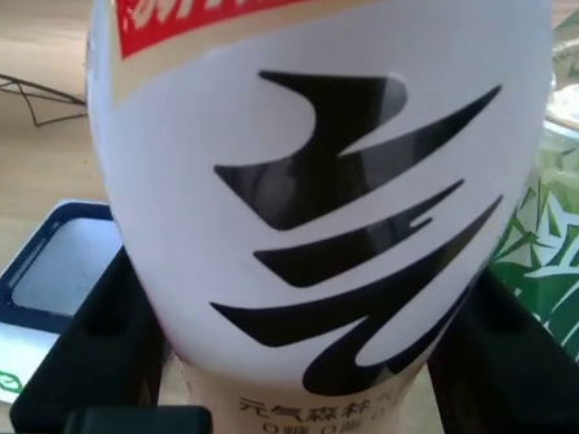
### Please report the distance between the lens and the spot at (211, 366). Measure in inches. Tell me briefly.
That's 3.0 in.

### Please report the distance between the lens and the spot at (417, 349). Measure in inches. Tell me briefly.
That's 3.1 in.

### Please report the distance between the lens and the spot at (170, 413). Measure in inches. Tell me briefly.
That's 2.3 in.

### Please report the distance between the lens and the spot at (331, 399). Measure in inches. Tell me briefly.
That's 3.1 in.

